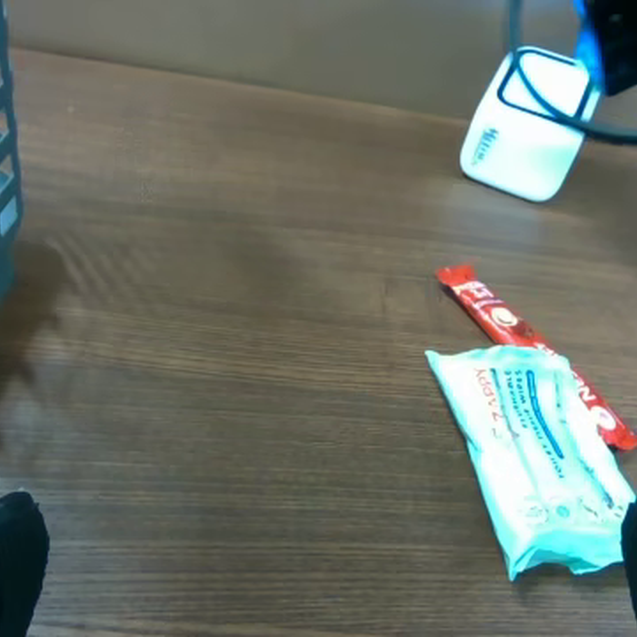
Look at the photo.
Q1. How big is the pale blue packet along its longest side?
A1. About 11.4 cm, I think.

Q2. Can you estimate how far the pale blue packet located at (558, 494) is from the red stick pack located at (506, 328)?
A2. I'd say 12.1 cm.

